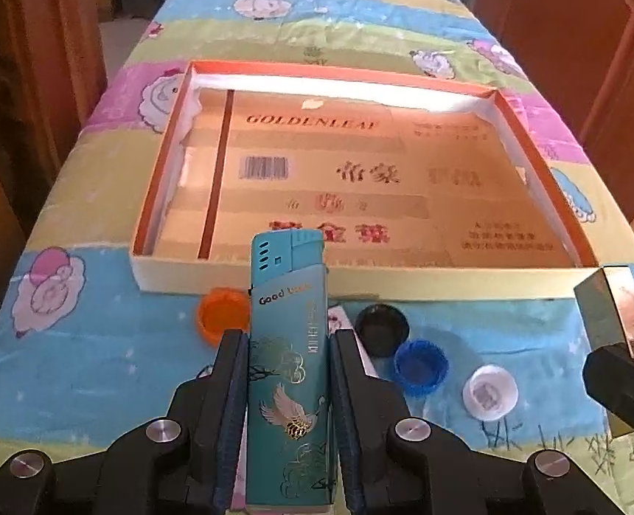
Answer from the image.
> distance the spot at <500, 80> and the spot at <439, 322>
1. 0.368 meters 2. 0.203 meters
1.
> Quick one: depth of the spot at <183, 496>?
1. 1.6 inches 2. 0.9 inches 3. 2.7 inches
3.
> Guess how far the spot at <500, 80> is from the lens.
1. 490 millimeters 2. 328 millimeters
1.
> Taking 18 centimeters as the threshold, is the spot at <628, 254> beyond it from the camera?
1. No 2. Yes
2.
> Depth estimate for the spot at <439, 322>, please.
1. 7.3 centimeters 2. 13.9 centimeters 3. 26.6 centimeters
3.
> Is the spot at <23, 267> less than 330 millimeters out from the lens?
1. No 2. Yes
2.
